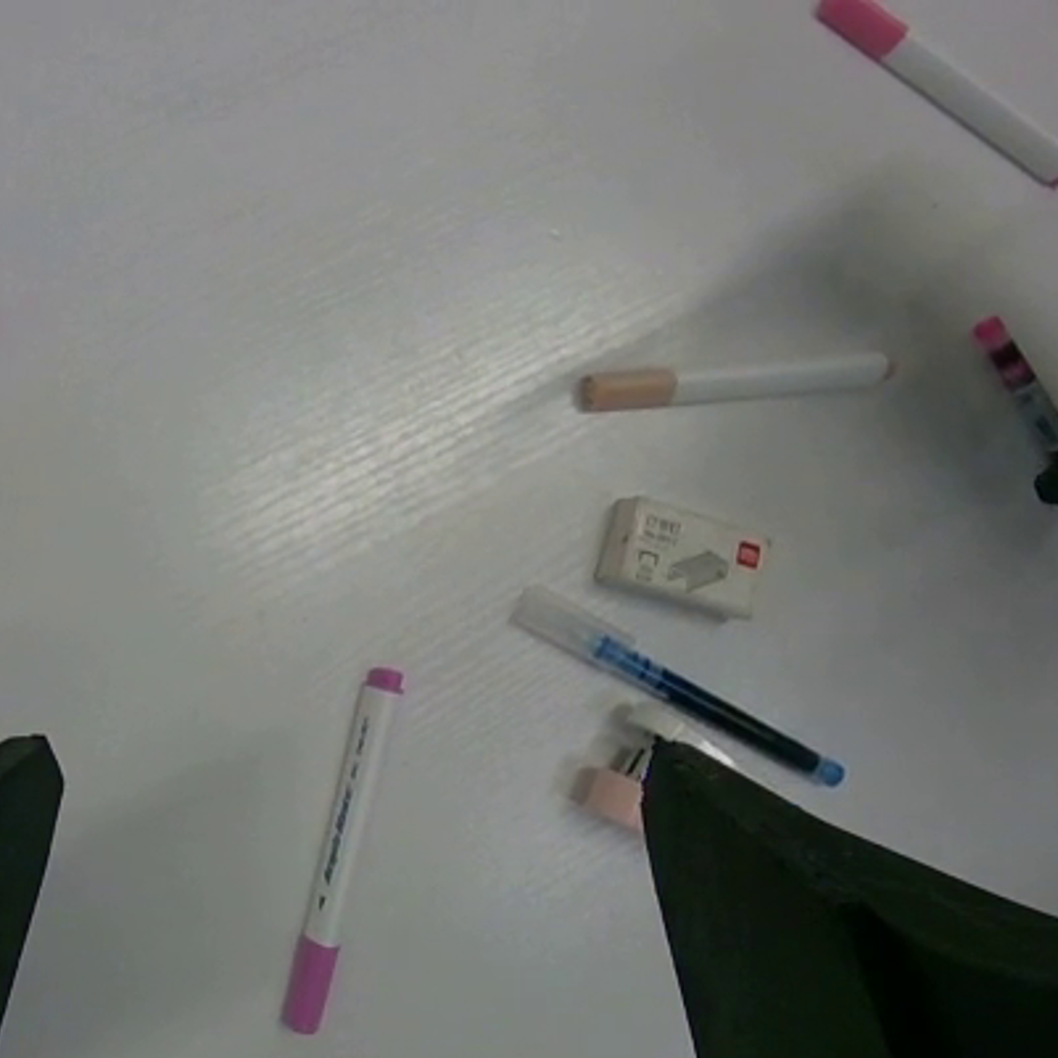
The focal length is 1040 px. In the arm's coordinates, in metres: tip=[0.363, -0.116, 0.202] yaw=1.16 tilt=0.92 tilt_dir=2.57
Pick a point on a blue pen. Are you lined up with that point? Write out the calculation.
Blue pen: pixel (544, 613)
Where the gripper would land, going straight down: (243, 710)
Offset right in the image ≈ 0.104 m
Offset up in the image ≈ 0.032 m
Image right, in the arm's axes = (cos(yaw), sin(yaw)) = (cos(1.16), sin(1.16)) = (0.399, 0.917)
Image up, in the arm's axes = (-sin(yaw), cos(yaw)) = (-0.917, 0.399)
Move = offset right * image right + offset up * image up = 0.104 * (0.399, 0.917) + 0.032 * (-0.917, 0.399) = (0.012, 0.108) m
Target = tip + move = (0.363, -0.116) + (0.012, 0.108) = (0.375, -0.008) m
Distance to move = sqrt(0.012^2 + 0.108^2) = 0.109 m
Lined up (within 0.02 m)? 0.109 >= 0.02, so no
